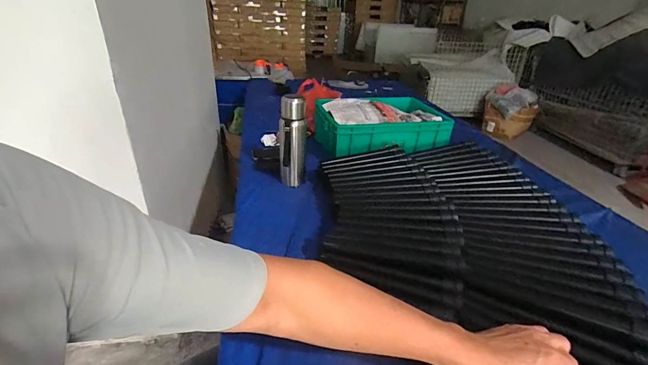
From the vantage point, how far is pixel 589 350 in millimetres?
443

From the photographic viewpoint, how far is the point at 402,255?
0.59 m

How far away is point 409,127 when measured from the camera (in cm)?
102.7

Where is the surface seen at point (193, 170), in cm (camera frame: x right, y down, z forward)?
(-78.0, -7.3, 196.7)

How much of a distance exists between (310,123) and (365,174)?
49.6 centimetres

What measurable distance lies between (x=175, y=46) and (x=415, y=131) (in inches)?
38.80

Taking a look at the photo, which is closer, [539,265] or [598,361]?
[598,361]

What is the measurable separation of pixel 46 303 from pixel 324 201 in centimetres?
63.2

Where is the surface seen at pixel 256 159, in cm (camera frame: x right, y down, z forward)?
(-21.1, -7.4, 103.8)

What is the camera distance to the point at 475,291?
1.735 ft

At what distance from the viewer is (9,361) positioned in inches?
7.03

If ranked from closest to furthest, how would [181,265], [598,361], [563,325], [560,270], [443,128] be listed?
[181,265] → [598,361] → [563,325] → [560,270] → [443,128]

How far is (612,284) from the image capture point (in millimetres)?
522

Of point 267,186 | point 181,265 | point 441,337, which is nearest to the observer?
point 181,265

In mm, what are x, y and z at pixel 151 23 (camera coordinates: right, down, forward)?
(-564, -518, 1077)

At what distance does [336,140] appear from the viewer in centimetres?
97.0

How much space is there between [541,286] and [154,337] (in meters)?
1.24

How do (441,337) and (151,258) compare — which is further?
(441,337)

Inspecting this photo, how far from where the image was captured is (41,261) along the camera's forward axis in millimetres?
176

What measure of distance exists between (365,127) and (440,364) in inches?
28.34

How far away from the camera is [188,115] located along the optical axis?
1700mm

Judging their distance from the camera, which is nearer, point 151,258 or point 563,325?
point 151,258

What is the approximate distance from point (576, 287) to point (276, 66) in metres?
1.96
